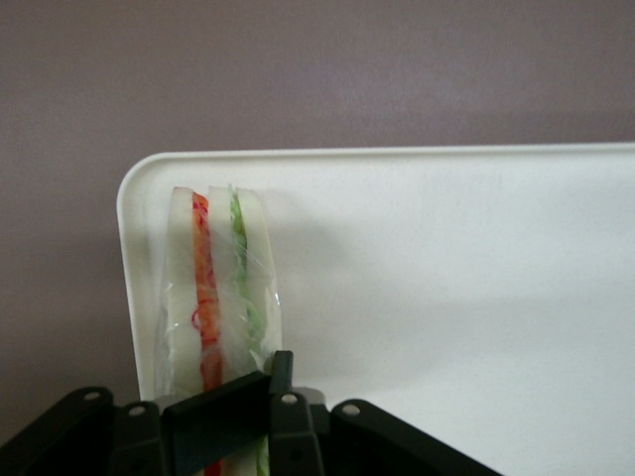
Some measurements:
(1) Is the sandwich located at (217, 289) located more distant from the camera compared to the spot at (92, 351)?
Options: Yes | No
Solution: No
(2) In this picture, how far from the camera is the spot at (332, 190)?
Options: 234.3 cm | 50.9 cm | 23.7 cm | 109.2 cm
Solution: 23.7 cm
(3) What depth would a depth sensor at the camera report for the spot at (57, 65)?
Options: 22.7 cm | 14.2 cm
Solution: 22.7 cm
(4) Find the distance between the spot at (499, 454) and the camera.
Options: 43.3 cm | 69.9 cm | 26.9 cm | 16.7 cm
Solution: 26.9 cm
